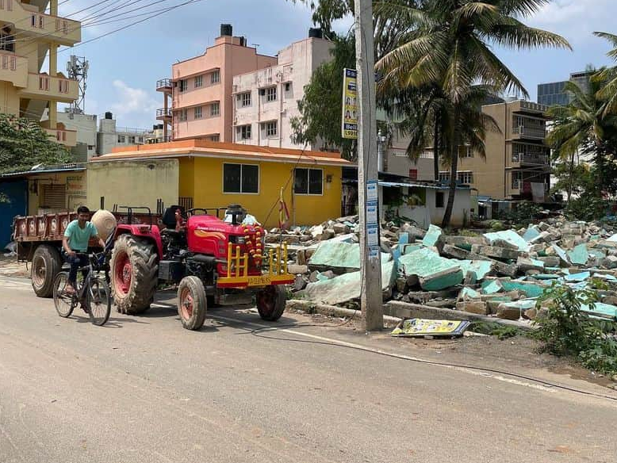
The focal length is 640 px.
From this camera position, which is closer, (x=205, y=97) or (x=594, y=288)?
(x=594, y=288)

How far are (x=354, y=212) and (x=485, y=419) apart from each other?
21690mm

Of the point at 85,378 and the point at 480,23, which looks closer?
the point at 85,378

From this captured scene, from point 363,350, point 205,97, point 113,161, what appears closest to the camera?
point 363,350

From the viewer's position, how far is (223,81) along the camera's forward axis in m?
53.0

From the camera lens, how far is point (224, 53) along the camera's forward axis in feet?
173

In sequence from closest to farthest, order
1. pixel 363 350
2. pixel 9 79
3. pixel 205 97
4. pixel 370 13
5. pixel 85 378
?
pixel 85 378 < pixel 363 350 < pixel 370 13 < pixel 9 79 < pixel 205 97

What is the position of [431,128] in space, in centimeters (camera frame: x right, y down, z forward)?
(720, -604, 3668)

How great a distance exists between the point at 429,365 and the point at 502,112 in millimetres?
51202

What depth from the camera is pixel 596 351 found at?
26.0ft

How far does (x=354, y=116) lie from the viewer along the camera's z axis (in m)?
10.6

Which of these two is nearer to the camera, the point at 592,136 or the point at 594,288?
the point at 594,288

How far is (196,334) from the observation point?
31.2 feet

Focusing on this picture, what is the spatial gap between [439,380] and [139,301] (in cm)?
592

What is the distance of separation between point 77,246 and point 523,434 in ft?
27.0

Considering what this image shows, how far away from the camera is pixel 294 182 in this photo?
22923mm

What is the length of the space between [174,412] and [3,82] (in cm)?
3555

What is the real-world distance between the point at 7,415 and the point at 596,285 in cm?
728

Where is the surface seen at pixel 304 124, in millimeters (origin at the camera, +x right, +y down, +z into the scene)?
(-246, -6157, 36536)

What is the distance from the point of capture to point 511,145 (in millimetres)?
54912

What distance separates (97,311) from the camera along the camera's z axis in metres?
10.3

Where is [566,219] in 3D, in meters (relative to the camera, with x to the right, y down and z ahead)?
(14.27, -0.68, 34.65)

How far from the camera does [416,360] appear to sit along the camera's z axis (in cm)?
806
